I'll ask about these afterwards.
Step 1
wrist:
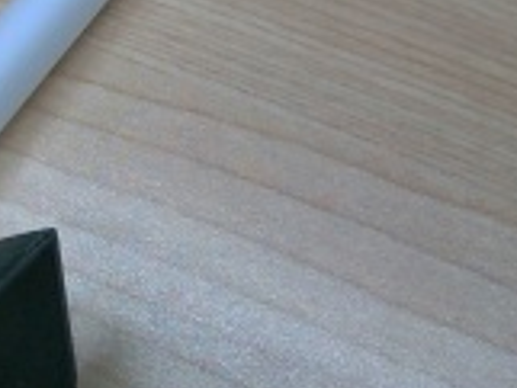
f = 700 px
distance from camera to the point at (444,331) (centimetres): 10
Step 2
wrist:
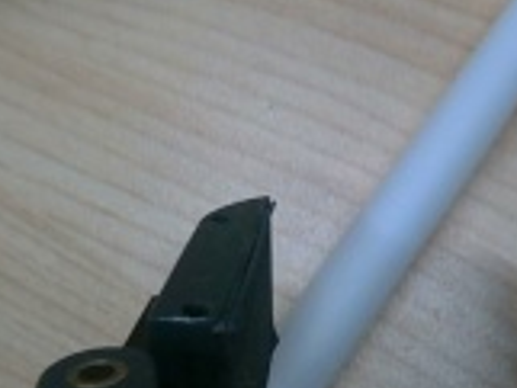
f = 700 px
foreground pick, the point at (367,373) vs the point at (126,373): point at (126,373)
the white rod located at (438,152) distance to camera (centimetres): 12
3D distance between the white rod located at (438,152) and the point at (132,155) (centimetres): 6
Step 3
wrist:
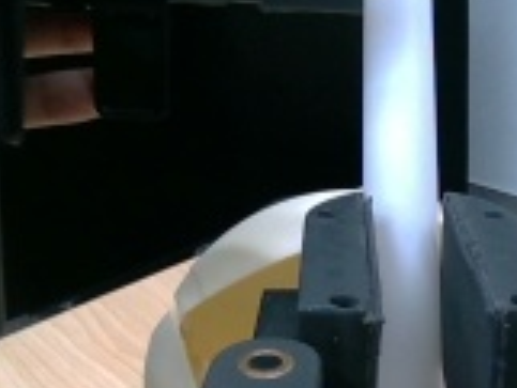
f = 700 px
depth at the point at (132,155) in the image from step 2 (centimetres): 14
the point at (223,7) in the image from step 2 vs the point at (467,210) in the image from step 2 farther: point at (223,7) in the image from step 2
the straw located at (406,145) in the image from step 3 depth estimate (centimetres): 9
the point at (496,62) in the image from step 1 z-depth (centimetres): 12
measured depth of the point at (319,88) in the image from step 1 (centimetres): 12
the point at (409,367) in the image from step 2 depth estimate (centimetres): 12
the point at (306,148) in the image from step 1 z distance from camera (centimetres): 11
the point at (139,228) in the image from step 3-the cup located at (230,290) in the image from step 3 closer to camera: cup located at (230,290) in the image from step 3
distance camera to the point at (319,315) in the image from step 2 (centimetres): 12
